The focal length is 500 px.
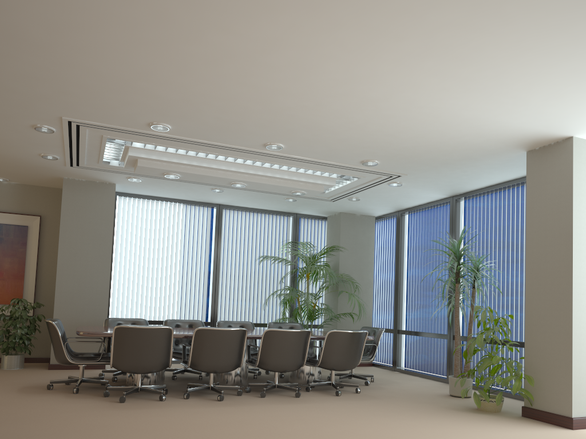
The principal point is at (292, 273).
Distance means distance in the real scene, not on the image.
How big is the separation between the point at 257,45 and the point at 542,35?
1986 mm

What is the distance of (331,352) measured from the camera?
6545 mm

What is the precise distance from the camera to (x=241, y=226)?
9.94 m

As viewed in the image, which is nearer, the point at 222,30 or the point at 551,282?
the point at 222,30

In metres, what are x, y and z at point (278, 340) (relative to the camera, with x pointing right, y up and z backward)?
(-0.17, -0.83, -6.15)

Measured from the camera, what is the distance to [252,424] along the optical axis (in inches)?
188

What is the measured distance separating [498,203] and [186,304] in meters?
5.65

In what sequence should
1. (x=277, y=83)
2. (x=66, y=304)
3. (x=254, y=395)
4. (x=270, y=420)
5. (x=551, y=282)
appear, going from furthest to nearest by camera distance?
(x=66, y=304) > (x=254, y=395) > (x=551, y=282) > (x=270, y=420) > (x=277, y=83)

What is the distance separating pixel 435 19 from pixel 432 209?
19.3 ft

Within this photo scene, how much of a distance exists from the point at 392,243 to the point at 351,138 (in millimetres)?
4671

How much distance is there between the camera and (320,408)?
567 centimetres

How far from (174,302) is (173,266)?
2.24 ft

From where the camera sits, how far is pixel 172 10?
331 centimetres

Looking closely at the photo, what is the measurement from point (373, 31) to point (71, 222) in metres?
6.20

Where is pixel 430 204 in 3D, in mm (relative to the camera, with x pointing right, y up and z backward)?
(2385, 1198, -8783)

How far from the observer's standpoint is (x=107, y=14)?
11.1 feet

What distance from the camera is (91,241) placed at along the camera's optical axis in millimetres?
8158

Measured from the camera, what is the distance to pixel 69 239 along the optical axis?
8.03m

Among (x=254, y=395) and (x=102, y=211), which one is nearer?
(x=254, y=395)

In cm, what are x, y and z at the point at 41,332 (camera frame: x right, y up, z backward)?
(-431, -103, -864)

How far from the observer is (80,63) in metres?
4.13

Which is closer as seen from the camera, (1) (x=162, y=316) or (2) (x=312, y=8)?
(2) (x=312, y=8)

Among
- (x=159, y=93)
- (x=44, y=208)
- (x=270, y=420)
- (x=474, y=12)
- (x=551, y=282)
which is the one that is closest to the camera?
(x=474, y=12)
